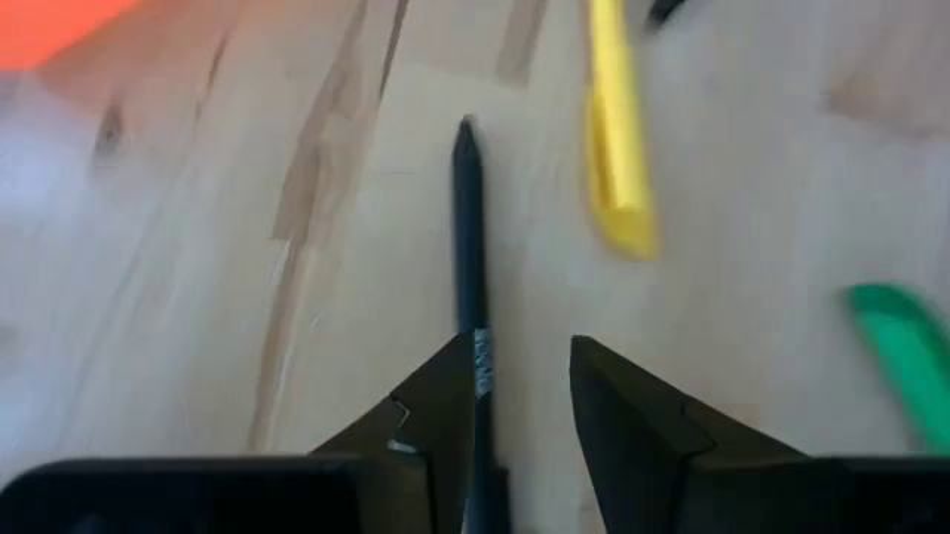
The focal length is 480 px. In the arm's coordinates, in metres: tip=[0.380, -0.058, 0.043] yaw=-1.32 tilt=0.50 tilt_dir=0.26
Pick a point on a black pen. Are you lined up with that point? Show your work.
Black pen: at (486, 511)
Spot straight below the gripper: (514, 353)
Gap right in the picture: about -0.008 m
Gap up in the picture: about -0.044 m
Picture right, in the arm's axes = (cos(yaw), sin(yaw)) = (cos(-1.32), sin(-1.32)) = (0.248, -0.969)
Picture up, in the arm's axes = (-sin(yaw), cos(yaw)) = (0.969, 0.248)
Move = gap right * picture right + gap up * picture up = -0.008 * (0.248, -0.969) + (-0.044) * (0.969, 0.248) = (-0.045, -0.003) m
New position = tip + move = (0.380, -0.058) + (-0.045, -0.003) = (0.335, -0.061) m
Length of the move = sqrt((-0.045)^2 + (-0.003)^2) = 0.045 m
Lined up (within 0.02 m)? 0.045 >= 0.02, so no
